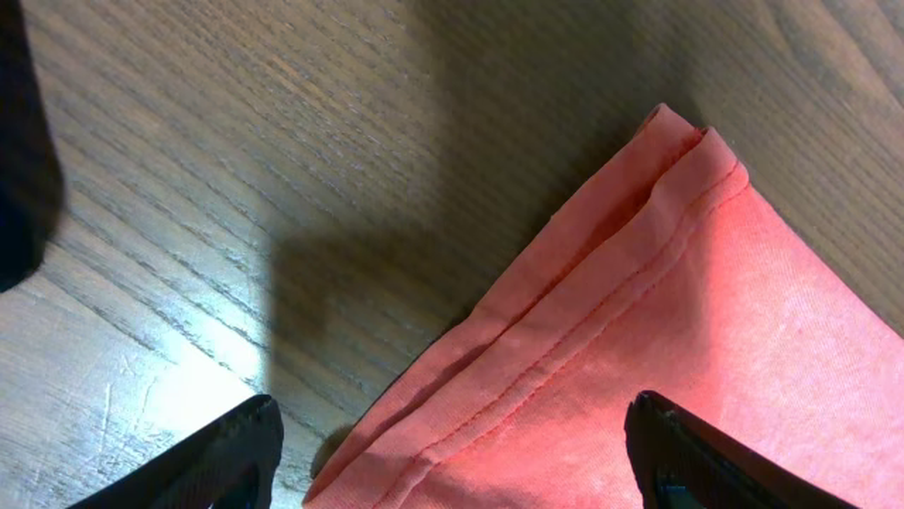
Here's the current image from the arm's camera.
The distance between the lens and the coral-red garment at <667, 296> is 0.145 m.
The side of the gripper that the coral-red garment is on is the right.
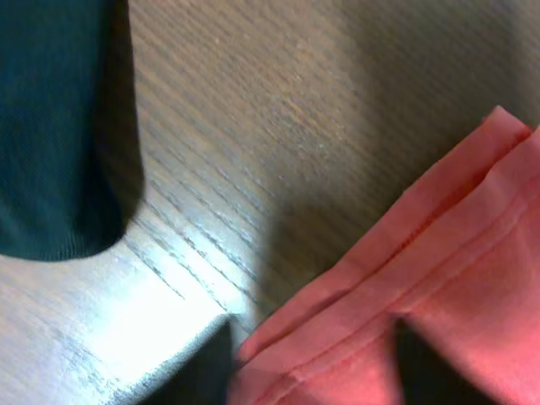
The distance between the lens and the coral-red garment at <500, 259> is 0.134 m.
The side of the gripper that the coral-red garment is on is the right.
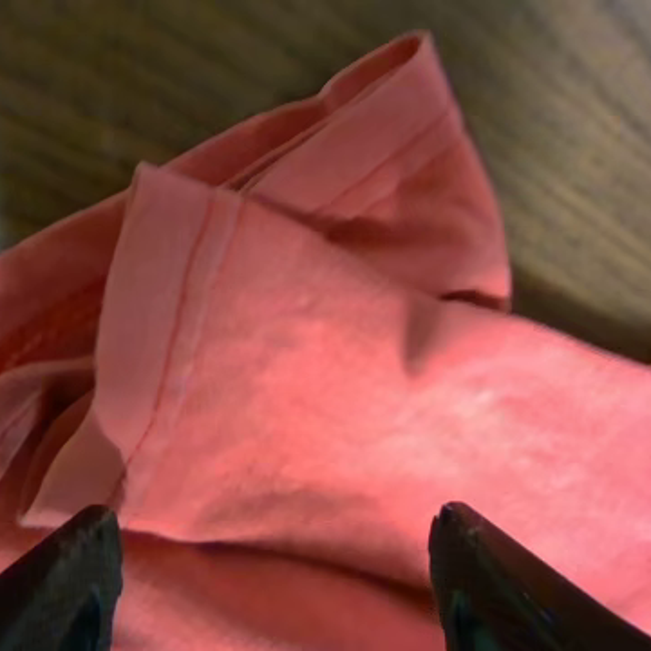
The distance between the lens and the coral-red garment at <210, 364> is 0.114 m.
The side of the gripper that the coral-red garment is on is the left.
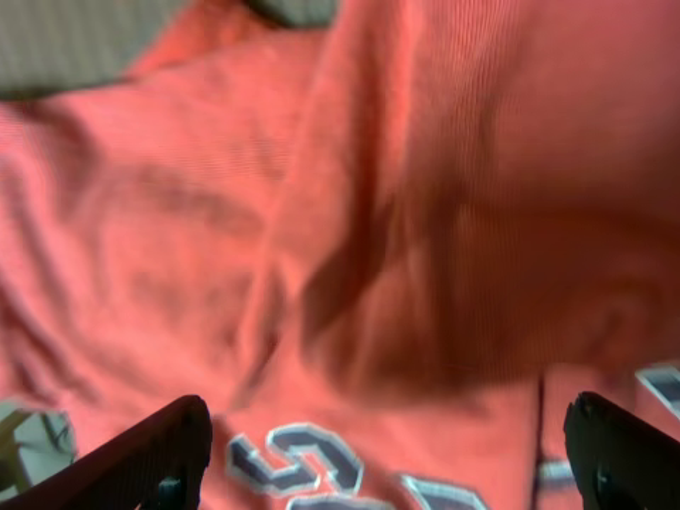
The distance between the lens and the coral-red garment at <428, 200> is 0.095 m.
